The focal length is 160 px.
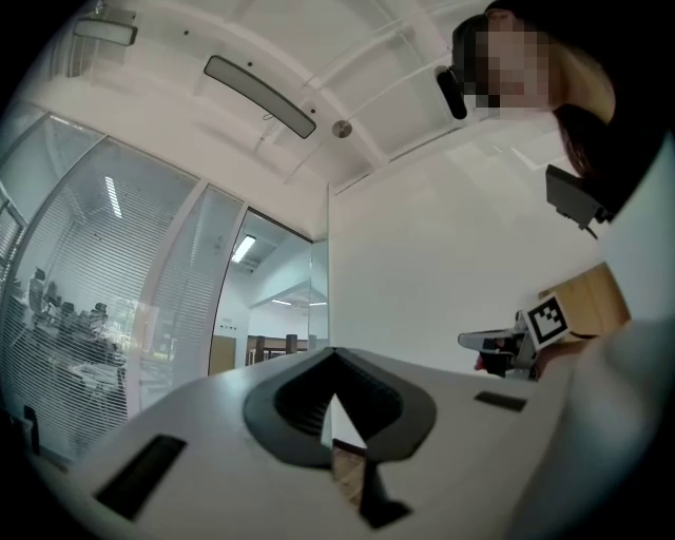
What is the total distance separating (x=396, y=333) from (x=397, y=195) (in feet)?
5.244

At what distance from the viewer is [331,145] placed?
2114mm

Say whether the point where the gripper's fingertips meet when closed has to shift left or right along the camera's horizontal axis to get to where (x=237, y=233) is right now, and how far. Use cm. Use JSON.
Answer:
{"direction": "left", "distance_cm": 87.2}

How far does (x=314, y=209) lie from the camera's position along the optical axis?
2.202 meters

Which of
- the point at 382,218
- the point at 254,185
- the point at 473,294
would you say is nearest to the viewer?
the point at 473,294

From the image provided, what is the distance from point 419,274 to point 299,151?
2.500 m

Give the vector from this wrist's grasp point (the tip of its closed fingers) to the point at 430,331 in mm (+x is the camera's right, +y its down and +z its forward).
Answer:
(719, 432, 978)

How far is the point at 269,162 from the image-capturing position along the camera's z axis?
178.4cm

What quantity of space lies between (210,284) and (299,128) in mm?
1537

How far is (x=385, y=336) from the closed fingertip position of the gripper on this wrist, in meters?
1.386

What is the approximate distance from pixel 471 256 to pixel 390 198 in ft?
3.985

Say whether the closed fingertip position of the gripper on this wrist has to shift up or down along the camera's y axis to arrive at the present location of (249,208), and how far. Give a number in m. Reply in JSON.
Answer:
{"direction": "up", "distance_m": 0.660}

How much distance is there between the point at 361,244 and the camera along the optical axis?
6.243 ft

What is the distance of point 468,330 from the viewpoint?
0.904 m

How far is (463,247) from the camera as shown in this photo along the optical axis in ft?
3.639

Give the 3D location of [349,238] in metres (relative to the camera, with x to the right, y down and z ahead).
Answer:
(0.167, -0.404, 2.083)

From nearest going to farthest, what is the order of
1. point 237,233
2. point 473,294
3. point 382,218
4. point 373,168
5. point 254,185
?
1. point 473,294
2. point 237,233
3. point 254,185
4. point 382,218
5. point 373,168

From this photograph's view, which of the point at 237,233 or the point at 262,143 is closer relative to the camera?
the point at 237,233

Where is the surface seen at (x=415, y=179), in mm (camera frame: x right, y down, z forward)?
(970, -1116, 1718)

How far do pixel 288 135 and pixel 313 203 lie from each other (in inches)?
44.96

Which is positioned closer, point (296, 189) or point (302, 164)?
point (302, 164)

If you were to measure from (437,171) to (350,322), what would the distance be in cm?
201.0

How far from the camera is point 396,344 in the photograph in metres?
1.230

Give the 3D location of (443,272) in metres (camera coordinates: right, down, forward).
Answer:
(0.876, 0.028, 1.172)

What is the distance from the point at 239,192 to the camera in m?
1.345

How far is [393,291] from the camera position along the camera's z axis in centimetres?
141.8
